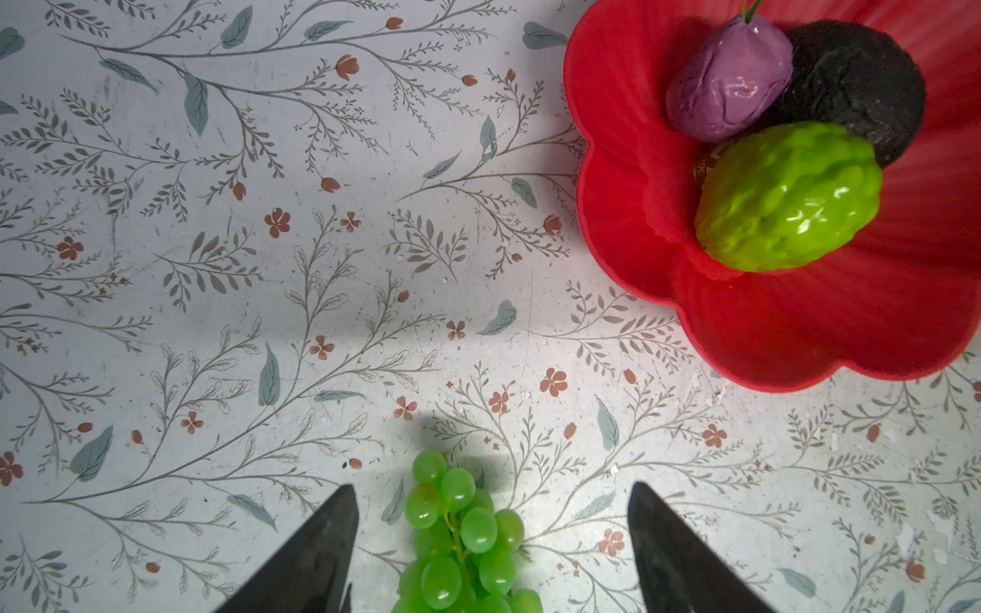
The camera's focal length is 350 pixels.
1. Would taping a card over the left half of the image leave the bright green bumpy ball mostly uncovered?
Yes
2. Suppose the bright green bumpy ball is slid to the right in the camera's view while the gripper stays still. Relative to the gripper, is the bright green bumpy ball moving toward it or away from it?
Away from it
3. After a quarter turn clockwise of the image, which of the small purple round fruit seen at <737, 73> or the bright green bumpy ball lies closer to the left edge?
The bright green bumpy ball
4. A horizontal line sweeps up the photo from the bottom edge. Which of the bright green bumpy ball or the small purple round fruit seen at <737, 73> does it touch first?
The bright green bumpy ball
